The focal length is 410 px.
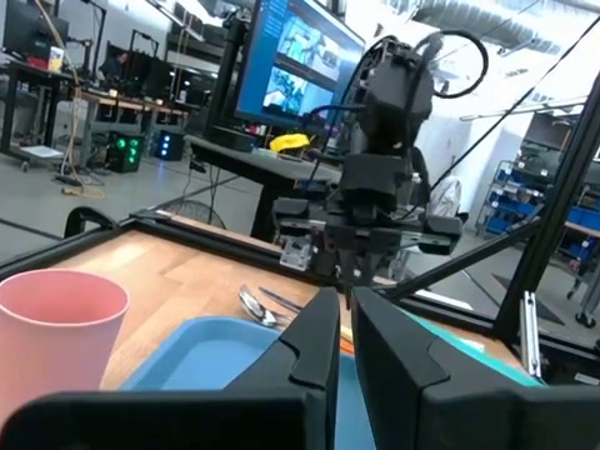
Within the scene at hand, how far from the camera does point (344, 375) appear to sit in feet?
1.57

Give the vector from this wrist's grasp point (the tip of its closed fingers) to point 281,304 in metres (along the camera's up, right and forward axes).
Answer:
(-0.105, -0.040, 0.528)

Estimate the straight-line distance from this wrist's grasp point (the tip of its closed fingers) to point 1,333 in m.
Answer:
0.25

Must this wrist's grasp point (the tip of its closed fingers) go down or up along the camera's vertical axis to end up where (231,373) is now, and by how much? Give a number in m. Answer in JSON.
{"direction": "down", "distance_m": 0.137}

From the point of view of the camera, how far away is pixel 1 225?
274.7 cm

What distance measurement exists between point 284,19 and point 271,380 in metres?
1.39

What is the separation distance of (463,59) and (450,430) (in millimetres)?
5410

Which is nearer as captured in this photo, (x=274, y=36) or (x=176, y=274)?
(x=176, y=274)

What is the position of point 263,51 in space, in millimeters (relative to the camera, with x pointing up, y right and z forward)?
(528, -113, 1239)

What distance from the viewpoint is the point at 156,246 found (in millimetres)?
728

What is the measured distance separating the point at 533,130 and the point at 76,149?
5.43 m

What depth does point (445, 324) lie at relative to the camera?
76.3 centimetres

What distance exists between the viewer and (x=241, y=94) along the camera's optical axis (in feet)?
3.98

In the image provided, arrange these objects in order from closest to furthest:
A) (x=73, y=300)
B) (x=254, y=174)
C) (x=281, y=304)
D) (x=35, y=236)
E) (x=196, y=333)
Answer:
1. (x=73, y=300)
2. (x=196, y=333)
3. (x=281, y=304)
4. (x=254, y=174)
5. (x=35, y=236)

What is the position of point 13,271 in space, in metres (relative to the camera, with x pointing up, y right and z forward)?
(-0.055, -0.337, 0.473)

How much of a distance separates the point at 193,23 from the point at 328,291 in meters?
5.80

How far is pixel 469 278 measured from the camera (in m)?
4.28

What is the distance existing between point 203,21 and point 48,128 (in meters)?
2.23

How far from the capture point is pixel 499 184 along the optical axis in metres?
4.99

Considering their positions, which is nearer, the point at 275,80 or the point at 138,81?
the point at 275,80

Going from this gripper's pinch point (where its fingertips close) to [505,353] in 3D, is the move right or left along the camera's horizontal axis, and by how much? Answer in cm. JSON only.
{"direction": "right", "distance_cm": 35.3}

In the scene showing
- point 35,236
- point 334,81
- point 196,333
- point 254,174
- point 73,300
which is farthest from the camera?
point 35,236

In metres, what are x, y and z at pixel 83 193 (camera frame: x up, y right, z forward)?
(0.305, -2.088, 3.893)

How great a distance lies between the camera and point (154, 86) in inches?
194.06

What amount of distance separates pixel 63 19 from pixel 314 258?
527.0cm

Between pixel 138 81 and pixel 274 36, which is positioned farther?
pixel 138 81

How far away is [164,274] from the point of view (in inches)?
24.59
